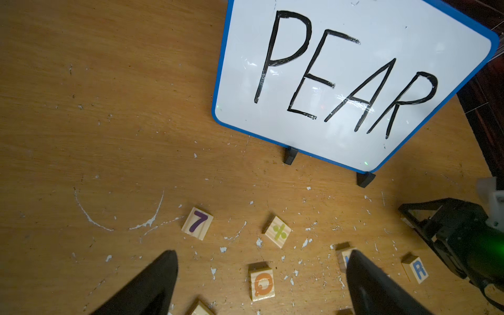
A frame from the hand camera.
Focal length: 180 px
Suppose the block at column 198, row 221 leans over sideways onto the blue-framed whiteboard reading PEAR. Which side of the block at column 198, row 221 should be propped, right or left, camera's view?

Right.

If the picture were rotated 90 degrees to the left, would the blue-framed whiteboard reading PEAR sit above or below the block at column 198, row 221?

Above.

Which of the block at column 198, row 221 or the blue-framed whiteboard reading PEAR has the larger y coordinate if y increases upward in the image?

The blue-framed whiteboard reading PEAR.

In top-left-origin pixel coordinates, is the y of the blue-framed whiteboard reading PEAR minus the y of the block at column 198, row 221 positive or negative?

Negative.

